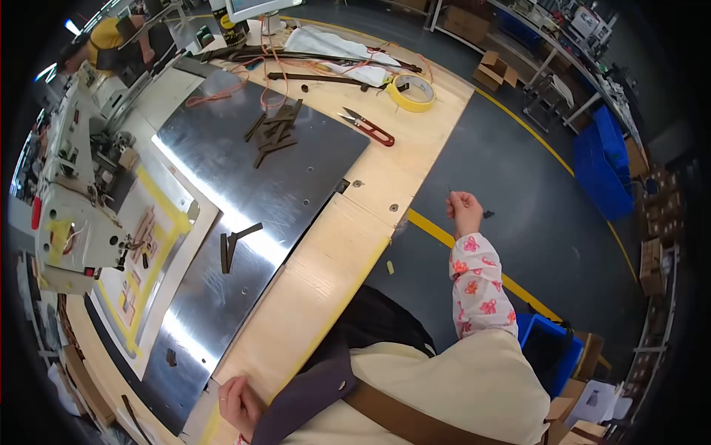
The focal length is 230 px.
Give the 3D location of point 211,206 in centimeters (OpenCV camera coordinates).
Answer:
(-23.3, -1.9, 31.4)

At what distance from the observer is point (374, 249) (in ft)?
1.070

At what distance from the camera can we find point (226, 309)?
28.4 cm

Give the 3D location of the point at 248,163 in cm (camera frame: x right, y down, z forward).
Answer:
(-17.8, -9.1, 34.0)

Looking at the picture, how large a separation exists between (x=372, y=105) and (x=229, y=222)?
0.325 metres

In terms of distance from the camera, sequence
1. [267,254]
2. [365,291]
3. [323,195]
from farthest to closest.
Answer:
[365,291] > [323,195] > [267,254]

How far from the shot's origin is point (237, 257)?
302 mm

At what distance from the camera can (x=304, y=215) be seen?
326mm

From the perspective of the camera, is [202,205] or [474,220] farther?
[474,220]

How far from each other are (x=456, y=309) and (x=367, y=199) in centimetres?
25.4

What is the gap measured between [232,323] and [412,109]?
48.7 cm

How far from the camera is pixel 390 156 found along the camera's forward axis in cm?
36.6

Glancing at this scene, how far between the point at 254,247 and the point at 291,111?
24.2 cm

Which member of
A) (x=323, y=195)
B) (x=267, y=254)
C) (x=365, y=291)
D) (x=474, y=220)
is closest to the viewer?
(x=267, y=254)

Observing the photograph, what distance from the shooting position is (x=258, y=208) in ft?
1.058

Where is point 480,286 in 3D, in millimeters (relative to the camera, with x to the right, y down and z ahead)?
(211, 115, 332)

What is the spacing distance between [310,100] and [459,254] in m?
0.394

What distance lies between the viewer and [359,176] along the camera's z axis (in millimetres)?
356

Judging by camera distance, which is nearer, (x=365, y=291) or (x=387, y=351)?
(x=387, y=351)

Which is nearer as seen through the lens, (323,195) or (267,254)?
(267,254)

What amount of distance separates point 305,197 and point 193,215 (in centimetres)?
19.9

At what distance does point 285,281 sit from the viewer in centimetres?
30.9

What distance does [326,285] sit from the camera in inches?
12.21
